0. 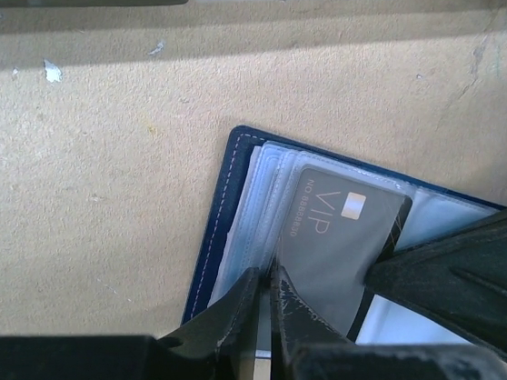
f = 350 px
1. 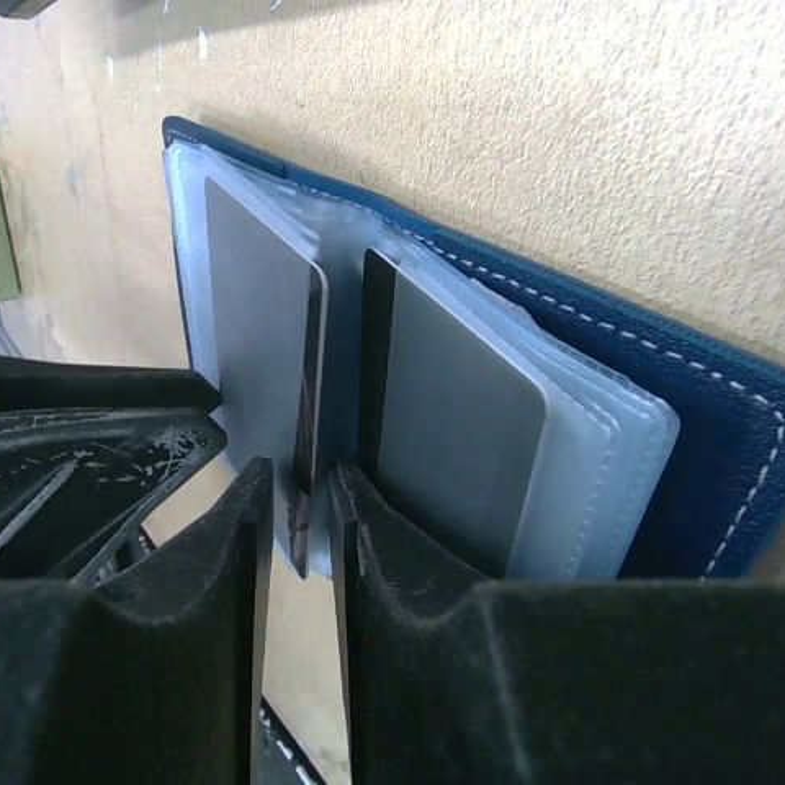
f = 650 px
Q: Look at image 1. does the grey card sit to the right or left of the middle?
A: left
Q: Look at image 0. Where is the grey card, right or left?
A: right
